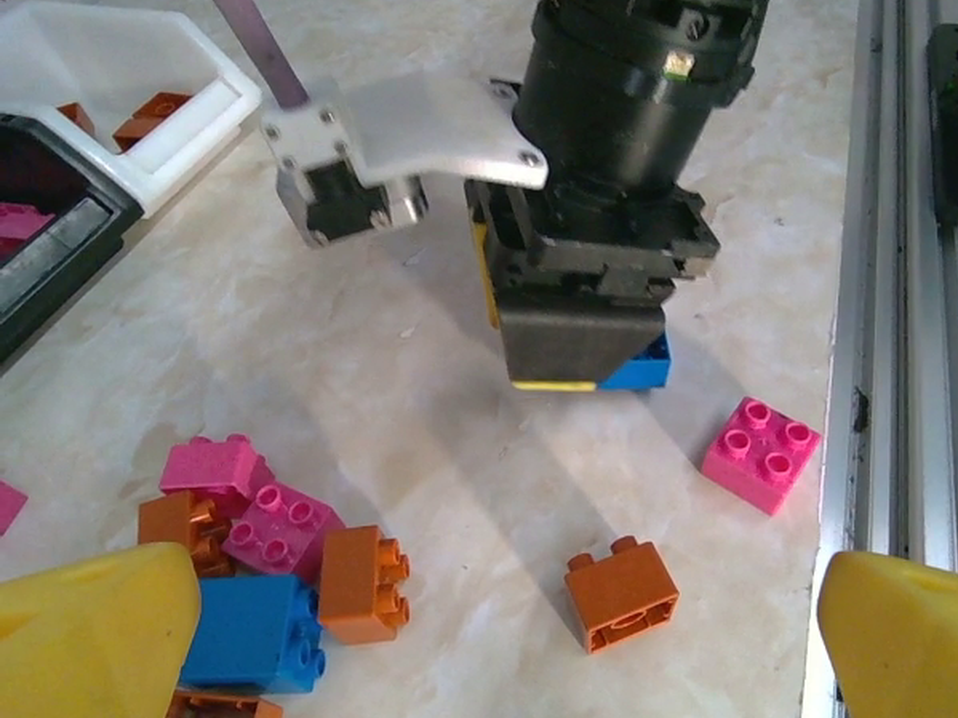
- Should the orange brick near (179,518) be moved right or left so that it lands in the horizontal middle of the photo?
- Right
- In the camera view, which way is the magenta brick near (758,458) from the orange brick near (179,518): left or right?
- Right
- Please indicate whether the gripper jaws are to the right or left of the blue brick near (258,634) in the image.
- Right
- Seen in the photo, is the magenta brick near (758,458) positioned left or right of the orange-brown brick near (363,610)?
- Right
